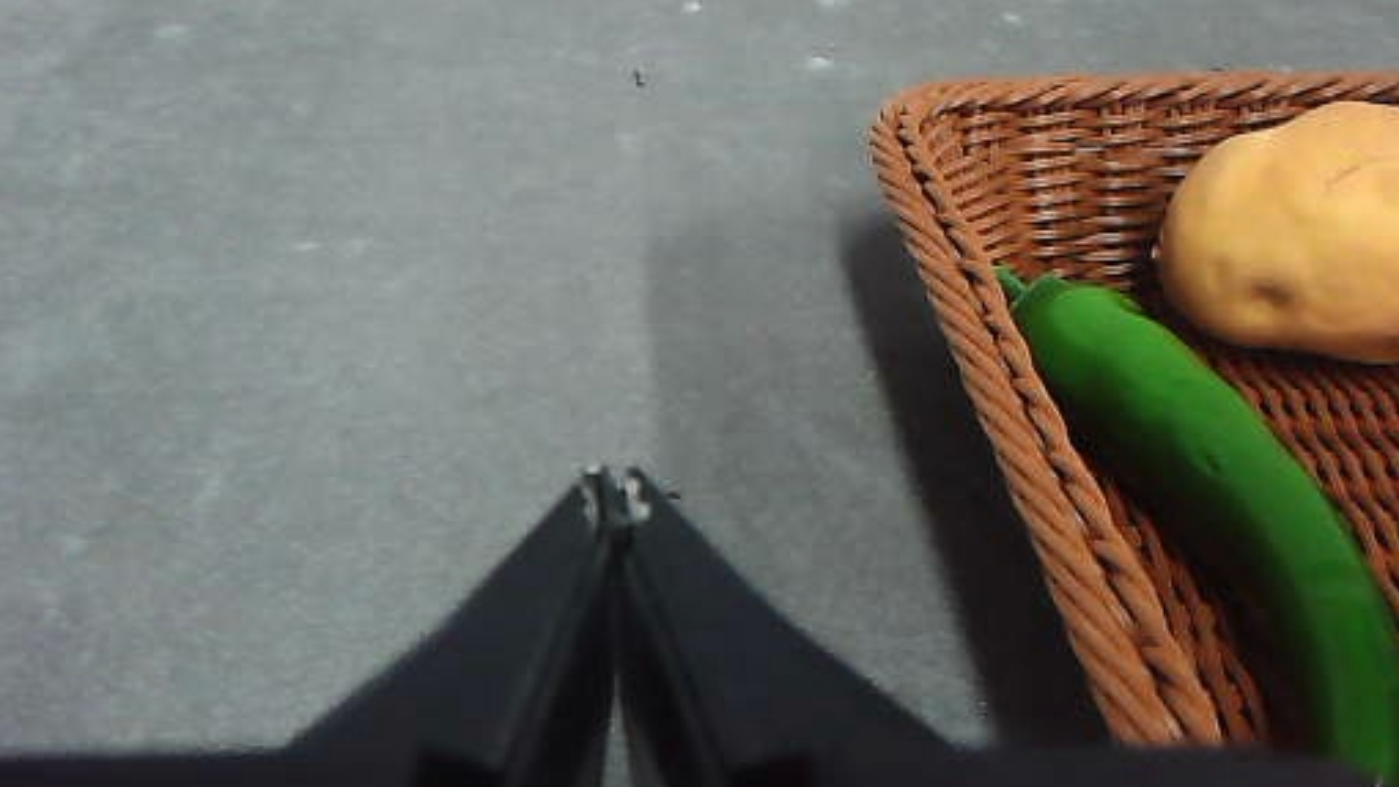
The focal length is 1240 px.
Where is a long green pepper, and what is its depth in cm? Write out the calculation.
Location: (1211, 481)
Edges: (1184, 543), (1294, 461)
Size in the image = sqrt((1294 - 1184)**2 + (543 - 461)**2) = 137 px
Physical size ~ 2.8 cm
Depth = focal length * physical size / size in the image = 1240 * 2.8 / 137 = 25.3 cm
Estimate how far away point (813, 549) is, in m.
0.293
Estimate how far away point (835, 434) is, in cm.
32.7
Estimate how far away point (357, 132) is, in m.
0.478
